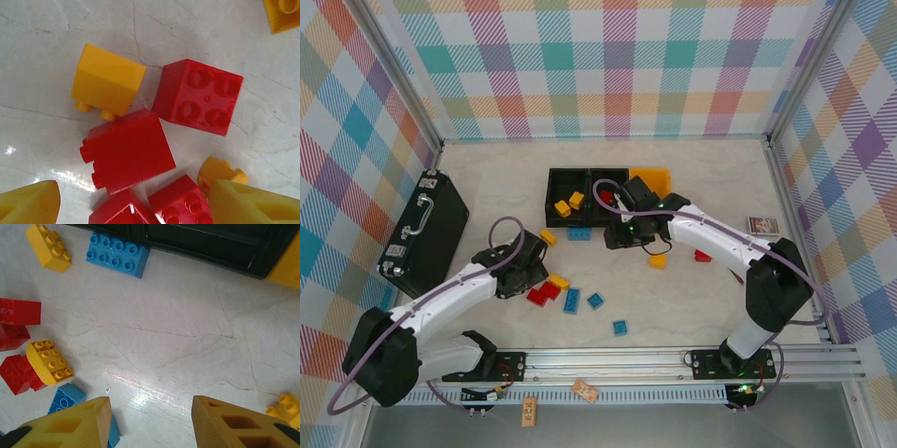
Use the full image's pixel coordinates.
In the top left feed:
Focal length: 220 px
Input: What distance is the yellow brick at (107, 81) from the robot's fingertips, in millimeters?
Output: The fingertips are 53 mm from the yellow brick at (107, 81).
